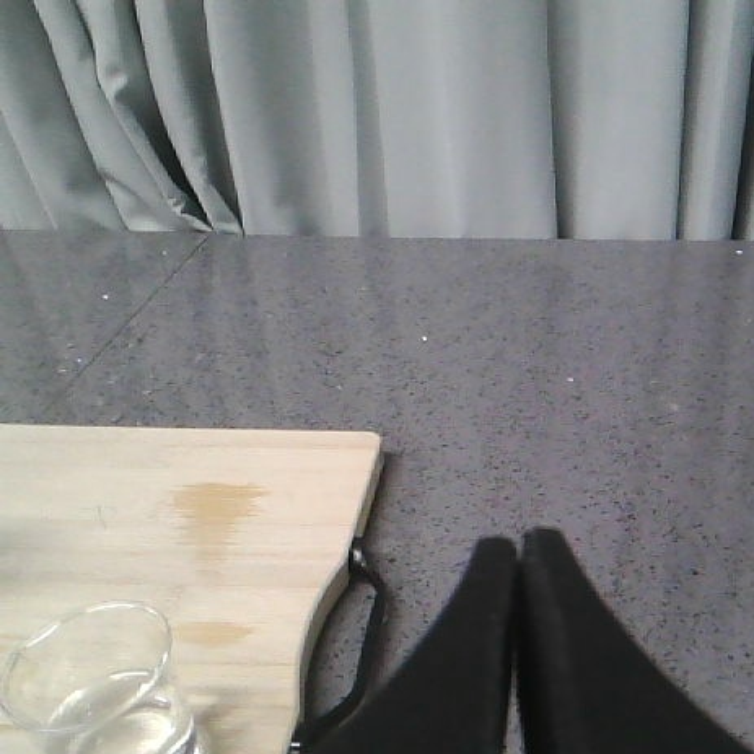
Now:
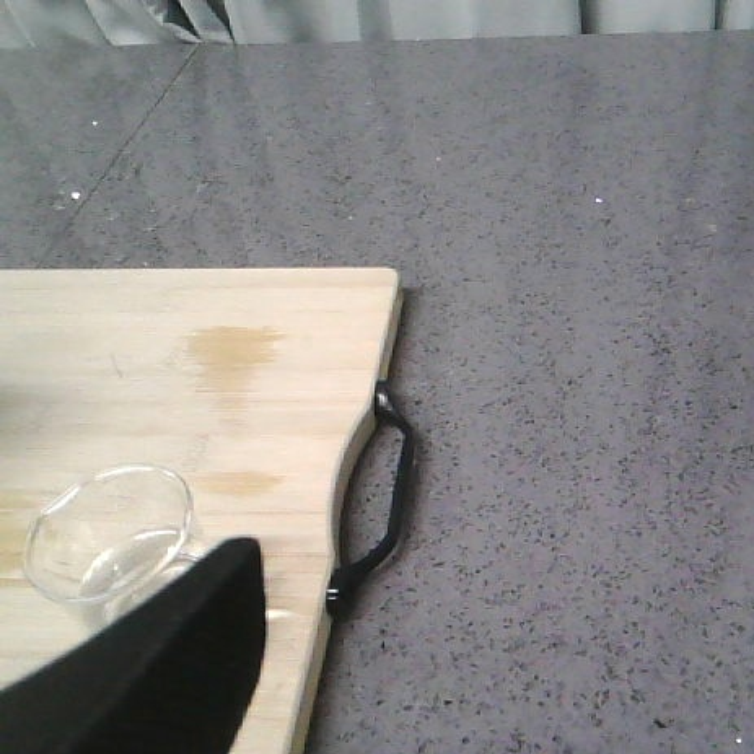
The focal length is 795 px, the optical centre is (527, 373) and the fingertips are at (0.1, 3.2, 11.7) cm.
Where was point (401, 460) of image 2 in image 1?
[372, 616]
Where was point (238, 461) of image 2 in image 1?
[212, 611]
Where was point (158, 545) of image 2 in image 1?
[129, 686]
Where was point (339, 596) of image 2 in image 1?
[301, 751]
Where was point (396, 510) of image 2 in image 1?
[364, 666]
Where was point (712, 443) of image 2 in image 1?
[675, 607]
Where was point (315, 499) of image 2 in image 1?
[284, 650]
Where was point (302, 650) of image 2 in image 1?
out of view
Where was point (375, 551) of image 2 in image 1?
[339, 707]
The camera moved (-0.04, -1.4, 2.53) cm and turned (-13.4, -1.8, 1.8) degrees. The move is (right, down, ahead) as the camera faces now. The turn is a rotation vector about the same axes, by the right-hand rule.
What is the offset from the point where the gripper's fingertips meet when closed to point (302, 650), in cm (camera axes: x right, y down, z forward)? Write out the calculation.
Match in image 1: out of view, so can't triangulate
Estimated depth ≈ 27.1 cm
Right of the camera = (x - centre x) × depth / focal length = (302 - 527) × 27.1 / 795 = -7.7 cm
Down from the camera = (y - centre y) × depth / focal length = (650 - 373) × 27.1 / 795 = 9.4 cm
Offset = (right, down, depth) - fingertips = (-7.7, 9.4, 27.1) - (0.1, 3.2, 11.7) = (-7.8, 6.2, 15.4) cm
Between the fingers? no
